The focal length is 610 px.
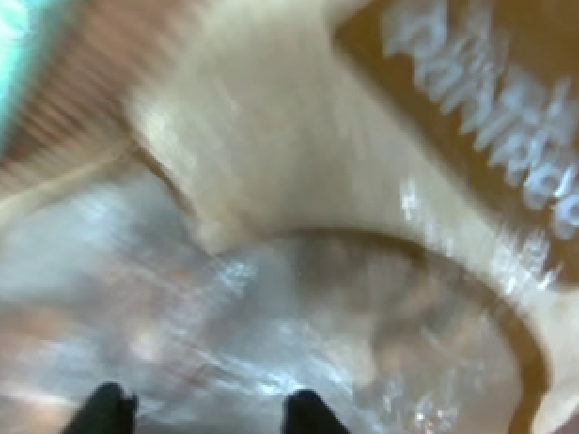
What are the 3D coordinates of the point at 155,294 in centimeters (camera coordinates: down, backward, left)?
(2.2, -16.9, 3.8)

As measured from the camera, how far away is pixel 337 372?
0.17 meters

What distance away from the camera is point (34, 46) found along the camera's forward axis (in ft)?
0.48

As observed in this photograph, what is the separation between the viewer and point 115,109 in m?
0.17

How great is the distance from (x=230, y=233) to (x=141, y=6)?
6.8 centimetres

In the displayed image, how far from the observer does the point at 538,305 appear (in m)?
0.16

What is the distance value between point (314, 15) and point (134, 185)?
6.7 cm

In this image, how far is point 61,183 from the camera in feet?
0.56

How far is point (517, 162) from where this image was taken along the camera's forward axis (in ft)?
0.52

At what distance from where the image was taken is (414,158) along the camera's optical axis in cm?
16.0

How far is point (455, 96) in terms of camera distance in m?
0.16

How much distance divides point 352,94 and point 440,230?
42mm

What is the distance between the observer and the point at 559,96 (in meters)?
0.15

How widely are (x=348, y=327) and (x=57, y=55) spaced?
11.0 cm

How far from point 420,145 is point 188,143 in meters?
0.06

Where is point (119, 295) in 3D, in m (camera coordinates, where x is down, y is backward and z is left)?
(0.022, -0.170, 0.049)

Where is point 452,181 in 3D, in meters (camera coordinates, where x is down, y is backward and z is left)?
(-0.009, -0.160, -0.041)

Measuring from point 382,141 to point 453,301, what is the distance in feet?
0.15
